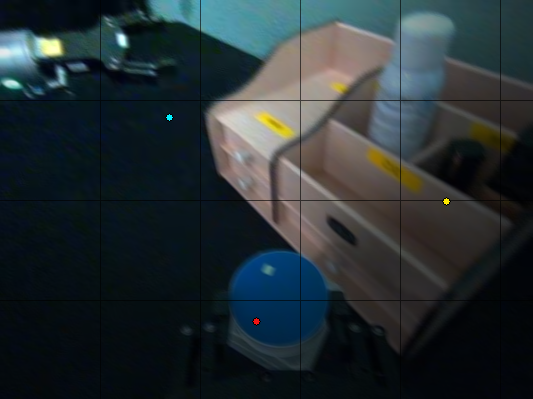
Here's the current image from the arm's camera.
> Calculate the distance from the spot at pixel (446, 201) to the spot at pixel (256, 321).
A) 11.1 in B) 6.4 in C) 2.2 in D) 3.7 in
B)
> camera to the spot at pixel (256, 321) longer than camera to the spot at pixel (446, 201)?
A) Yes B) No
B)
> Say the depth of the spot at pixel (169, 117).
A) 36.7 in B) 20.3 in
B)
